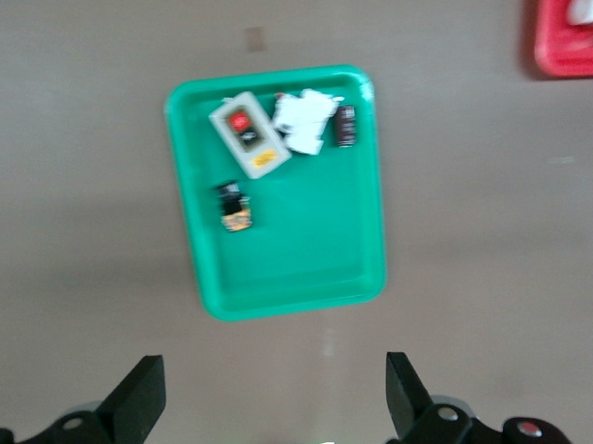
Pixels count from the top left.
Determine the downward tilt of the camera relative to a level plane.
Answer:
about 75 deg
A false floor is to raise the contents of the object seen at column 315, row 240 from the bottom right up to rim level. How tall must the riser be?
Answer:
about 24 millimeters
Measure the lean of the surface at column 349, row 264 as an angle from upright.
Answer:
about 89 deg
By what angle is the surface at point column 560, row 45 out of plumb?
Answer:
about 90 deg
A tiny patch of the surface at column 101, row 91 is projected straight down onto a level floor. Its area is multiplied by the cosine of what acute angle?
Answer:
about 0 deg
